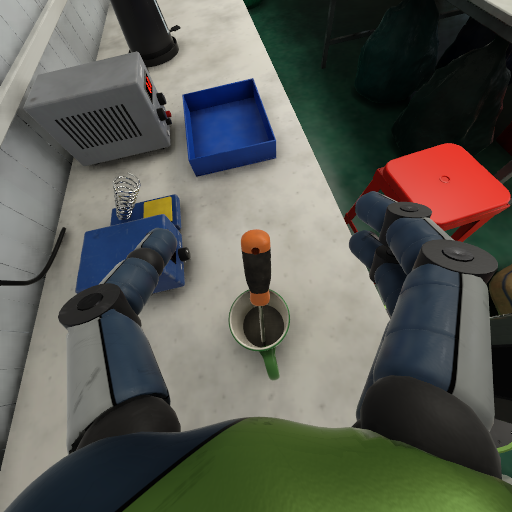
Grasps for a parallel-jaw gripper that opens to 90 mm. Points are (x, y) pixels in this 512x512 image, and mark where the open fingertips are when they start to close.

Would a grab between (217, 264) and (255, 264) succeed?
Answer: No

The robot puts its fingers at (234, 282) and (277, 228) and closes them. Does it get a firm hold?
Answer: Yes

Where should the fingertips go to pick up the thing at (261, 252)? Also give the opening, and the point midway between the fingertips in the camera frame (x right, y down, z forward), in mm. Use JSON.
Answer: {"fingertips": [[241, 282], [269, 228]], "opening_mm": 74, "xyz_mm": [0, -2, 246]}

